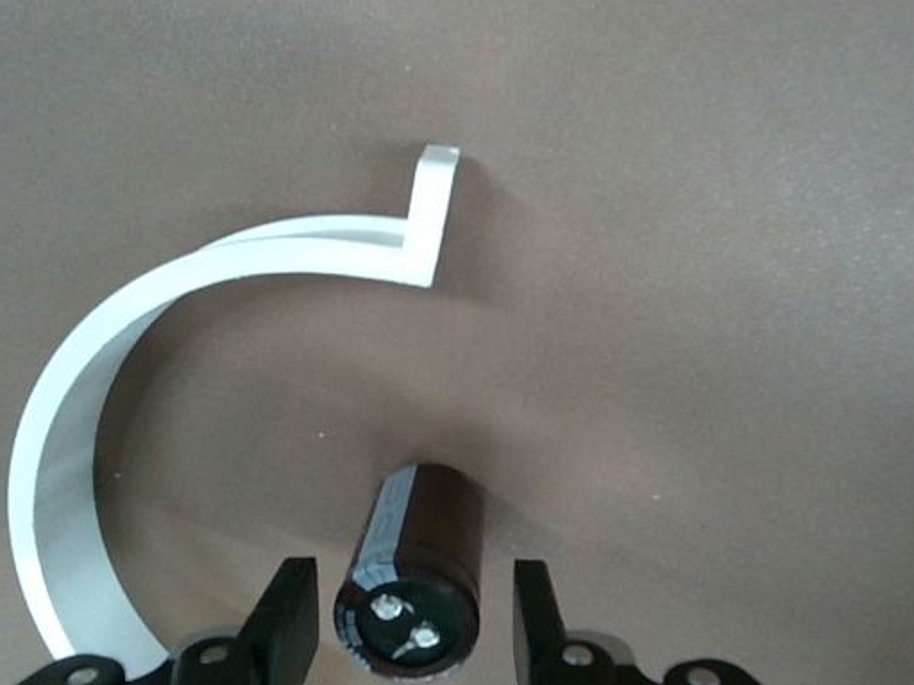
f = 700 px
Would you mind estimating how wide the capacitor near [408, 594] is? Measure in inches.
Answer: 1.0
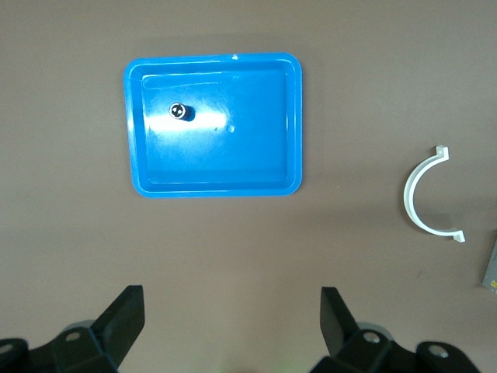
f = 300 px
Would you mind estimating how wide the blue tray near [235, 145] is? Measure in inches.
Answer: 13.0
